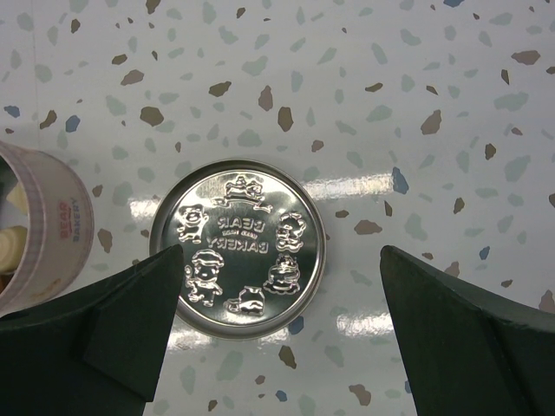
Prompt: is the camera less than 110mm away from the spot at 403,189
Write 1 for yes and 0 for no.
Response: 0

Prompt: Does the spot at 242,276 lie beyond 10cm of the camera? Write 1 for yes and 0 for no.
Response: 1

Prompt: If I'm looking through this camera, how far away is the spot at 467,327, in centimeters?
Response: About 7.9cm.

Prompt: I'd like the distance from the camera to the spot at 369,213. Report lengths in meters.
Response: About 0.267m.

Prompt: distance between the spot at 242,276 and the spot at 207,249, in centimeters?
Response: About 3.5cm.

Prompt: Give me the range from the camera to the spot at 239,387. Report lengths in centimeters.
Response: About 26.8cm.

